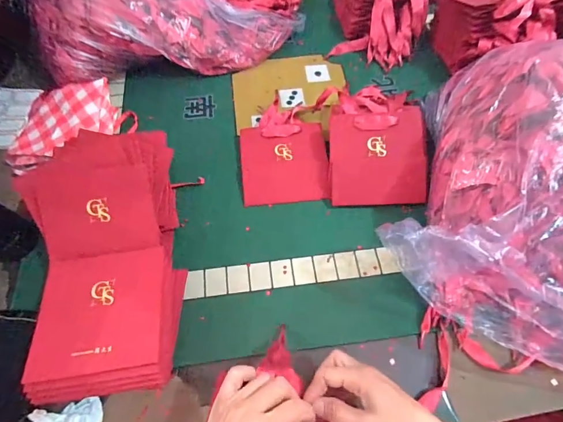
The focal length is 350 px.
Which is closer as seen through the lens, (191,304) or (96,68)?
(191,304)

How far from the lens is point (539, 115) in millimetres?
384

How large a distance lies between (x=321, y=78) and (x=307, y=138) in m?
0.17

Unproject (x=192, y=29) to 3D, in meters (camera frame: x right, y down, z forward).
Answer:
(-0.157, -0.323, 0.622)

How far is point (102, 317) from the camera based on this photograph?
40.1 cm

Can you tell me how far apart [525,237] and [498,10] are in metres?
0.42

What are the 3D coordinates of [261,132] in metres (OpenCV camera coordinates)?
(-0.033, -0.129, 0.581)

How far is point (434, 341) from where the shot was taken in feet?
1.48

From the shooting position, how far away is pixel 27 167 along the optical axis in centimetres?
53.1

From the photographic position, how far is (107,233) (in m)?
0.44

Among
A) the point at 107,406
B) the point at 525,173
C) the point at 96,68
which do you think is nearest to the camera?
the point at 525,173

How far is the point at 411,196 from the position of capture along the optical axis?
515 millimetres

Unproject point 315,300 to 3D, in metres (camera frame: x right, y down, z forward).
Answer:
(0.047, 0.123, 0.482)

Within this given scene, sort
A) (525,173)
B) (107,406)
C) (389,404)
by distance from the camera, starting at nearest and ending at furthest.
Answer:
1. (389,404)
2. (525,173)
3. (107,406)

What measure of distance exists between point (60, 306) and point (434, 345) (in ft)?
1.49

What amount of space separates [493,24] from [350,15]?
254 mm

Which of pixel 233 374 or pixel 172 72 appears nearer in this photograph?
pixel 233 374

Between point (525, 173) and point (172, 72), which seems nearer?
point (525, 173)

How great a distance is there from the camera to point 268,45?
2.185 ft

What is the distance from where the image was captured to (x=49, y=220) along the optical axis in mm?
431

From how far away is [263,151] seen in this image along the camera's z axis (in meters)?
0.57

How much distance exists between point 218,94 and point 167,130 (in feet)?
0.39

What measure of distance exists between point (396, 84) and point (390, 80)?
0.048 feet
